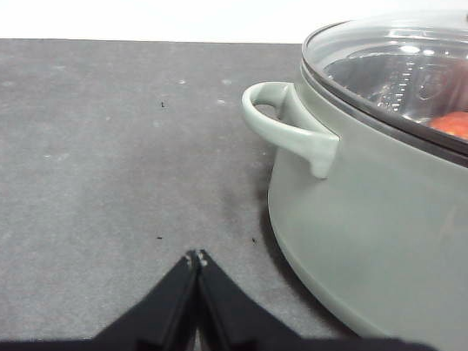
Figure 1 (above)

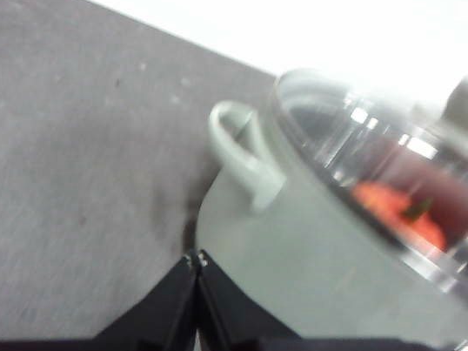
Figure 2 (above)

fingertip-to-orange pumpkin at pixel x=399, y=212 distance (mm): 230
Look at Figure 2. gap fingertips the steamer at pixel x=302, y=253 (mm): 91
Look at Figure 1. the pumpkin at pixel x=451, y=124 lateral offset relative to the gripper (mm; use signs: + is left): -170
